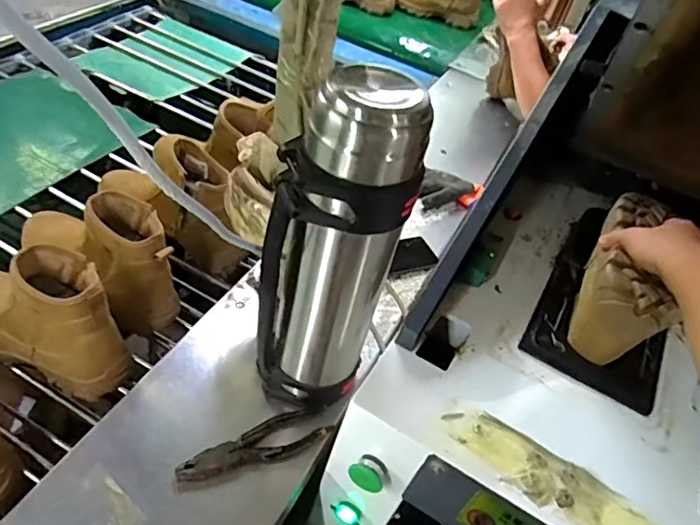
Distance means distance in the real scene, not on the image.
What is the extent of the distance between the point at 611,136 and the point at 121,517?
0.773 metres

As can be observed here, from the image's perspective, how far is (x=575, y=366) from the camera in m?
0.610

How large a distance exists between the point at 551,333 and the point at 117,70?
3.970 ft

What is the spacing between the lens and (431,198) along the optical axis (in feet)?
3.421

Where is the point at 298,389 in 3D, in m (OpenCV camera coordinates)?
(-0.066, 0.165, 0.678)

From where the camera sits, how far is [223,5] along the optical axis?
1633mm

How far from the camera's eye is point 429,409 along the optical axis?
538mm

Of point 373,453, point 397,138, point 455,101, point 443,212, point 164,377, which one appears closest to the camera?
point 397,138

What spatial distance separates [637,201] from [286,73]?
0.462m

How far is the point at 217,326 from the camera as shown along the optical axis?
2.475ft

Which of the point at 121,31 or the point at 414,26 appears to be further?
the point at 414,26

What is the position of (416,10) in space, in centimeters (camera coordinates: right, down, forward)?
(22.2, -84.5, 189.1)

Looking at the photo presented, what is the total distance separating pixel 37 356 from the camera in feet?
2.077

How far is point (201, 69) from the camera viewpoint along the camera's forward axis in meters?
1.421

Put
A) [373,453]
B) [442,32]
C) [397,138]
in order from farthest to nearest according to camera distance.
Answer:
[442,32]
[373,453]
[397,138]

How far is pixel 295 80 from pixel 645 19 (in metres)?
0.341

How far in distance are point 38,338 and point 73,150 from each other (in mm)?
610

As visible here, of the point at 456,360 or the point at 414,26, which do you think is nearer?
the point at 456,360

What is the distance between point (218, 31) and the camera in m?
1.629

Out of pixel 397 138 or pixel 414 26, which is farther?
pixel 414 26

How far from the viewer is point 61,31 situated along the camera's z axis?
144.3 cm

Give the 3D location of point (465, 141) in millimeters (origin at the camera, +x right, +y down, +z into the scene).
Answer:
(293, -306, 1418)

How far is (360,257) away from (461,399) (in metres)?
0.183
